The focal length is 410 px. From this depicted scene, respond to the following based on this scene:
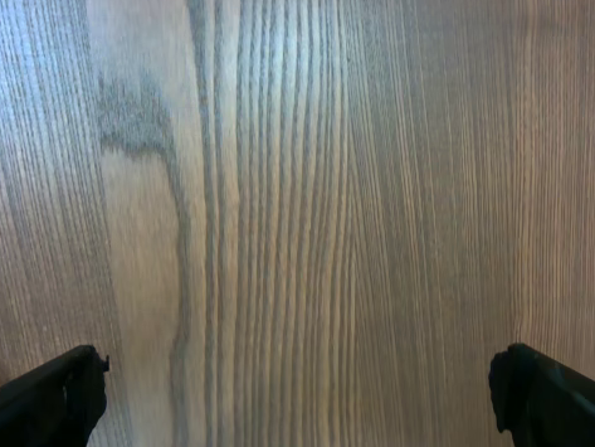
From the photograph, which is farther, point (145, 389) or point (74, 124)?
point (145, 389)

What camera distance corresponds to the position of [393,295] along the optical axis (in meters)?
0.279

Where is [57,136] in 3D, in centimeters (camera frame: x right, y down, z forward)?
(-14.0, -5.1, 23.9)

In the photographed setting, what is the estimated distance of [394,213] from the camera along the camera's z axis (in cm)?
27.3

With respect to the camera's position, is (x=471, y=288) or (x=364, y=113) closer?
(x=364, y=113)

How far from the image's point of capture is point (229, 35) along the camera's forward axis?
24.8 cm

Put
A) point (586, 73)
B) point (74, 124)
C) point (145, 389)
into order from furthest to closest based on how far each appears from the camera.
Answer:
point (586, 73)
point (145, 389)
point (74, 124)

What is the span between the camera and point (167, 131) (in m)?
0.247

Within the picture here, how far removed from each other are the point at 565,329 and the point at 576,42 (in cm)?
20.9

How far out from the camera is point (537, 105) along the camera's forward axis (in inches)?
11.10

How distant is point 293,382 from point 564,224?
226mm

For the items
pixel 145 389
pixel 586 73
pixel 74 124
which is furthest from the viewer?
pixel 586 73

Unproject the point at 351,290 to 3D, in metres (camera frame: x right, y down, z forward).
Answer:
(0.036, 0.045, 0.274)

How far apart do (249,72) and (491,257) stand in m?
0.207

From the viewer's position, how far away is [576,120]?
288 millimetres

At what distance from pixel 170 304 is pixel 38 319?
7.7cm

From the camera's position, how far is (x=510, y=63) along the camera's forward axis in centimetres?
27.6

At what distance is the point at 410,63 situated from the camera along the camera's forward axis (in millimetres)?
266

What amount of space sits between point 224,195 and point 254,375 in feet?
0.393

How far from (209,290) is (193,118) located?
0.107m

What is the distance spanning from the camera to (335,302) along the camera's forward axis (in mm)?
273

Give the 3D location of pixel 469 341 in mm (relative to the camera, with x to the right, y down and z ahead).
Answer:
(124, 85, 291)

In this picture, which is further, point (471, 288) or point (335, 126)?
point (471, 288)
